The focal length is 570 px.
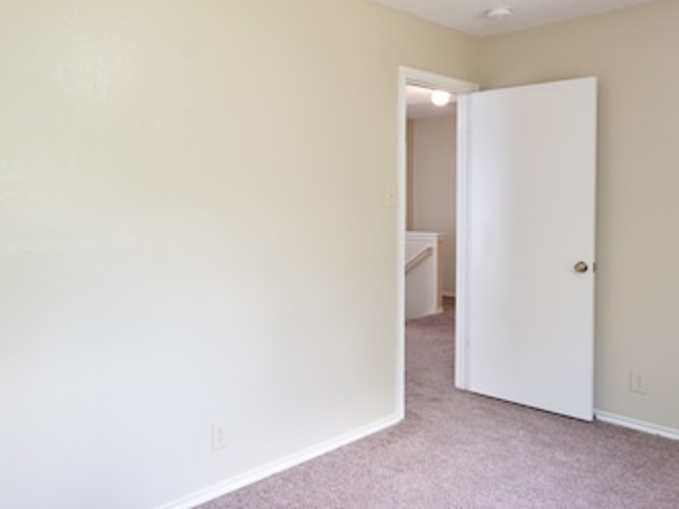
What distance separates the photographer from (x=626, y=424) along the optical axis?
3631 mm

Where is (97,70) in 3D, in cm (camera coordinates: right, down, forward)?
(-94, -71, 205)

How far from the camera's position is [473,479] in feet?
9.48

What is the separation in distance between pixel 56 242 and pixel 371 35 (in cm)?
207

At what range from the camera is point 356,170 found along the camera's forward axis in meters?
3.16

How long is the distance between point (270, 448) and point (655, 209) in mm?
2500

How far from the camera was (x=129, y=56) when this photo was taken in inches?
84.4

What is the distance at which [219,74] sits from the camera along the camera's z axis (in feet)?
8.05

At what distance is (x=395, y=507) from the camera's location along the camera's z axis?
8.52 ft

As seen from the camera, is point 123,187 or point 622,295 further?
point 622,295

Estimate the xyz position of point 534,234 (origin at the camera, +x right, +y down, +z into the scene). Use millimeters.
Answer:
(1200, -147, 3749)

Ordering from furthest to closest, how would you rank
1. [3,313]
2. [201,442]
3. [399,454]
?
[399,454], [201,442], [3,313]

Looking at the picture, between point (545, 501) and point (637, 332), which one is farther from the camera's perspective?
point (637, 332)

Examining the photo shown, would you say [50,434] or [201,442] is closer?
[50,434]

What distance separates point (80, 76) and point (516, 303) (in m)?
2.96

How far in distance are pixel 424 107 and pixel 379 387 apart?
14.8ft

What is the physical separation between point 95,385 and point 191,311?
0.49 metres

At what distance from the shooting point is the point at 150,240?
7.48 feet

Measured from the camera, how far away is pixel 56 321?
2.03 meters

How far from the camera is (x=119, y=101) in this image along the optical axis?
213 cm

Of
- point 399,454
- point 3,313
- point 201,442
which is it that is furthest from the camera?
point 399,454

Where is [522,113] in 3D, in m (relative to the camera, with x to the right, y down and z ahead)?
(1.14, -0.92, 3.73)

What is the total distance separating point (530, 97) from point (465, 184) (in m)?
0.71
